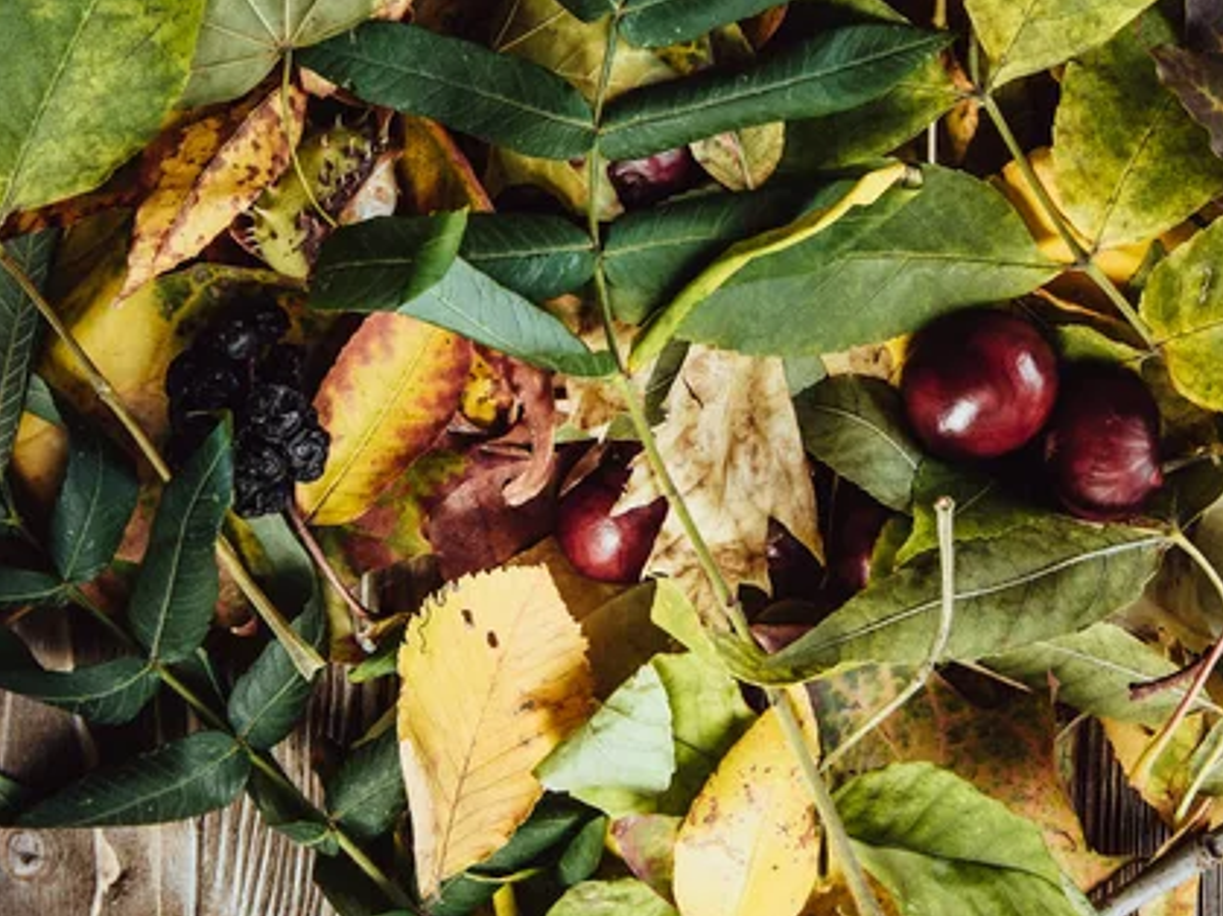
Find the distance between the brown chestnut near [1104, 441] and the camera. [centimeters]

Its depth is about 47.6cm.

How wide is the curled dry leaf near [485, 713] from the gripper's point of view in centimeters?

roughly 3.3cm

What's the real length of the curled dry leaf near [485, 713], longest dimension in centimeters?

Approximately 6.5cm.

